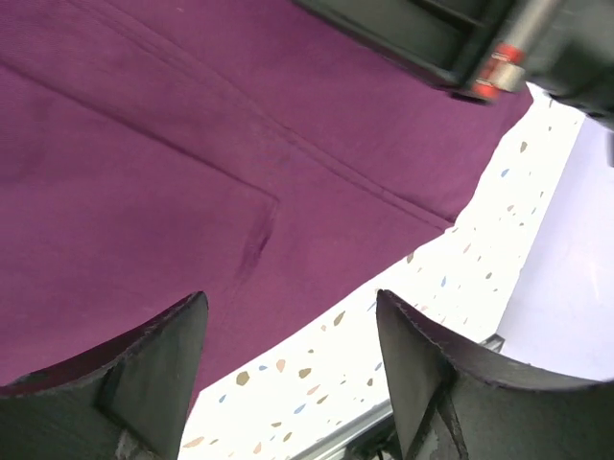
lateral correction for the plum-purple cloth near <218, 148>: left
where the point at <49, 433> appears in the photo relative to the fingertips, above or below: below
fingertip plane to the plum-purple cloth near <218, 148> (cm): 10
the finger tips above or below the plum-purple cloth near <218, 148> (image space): below
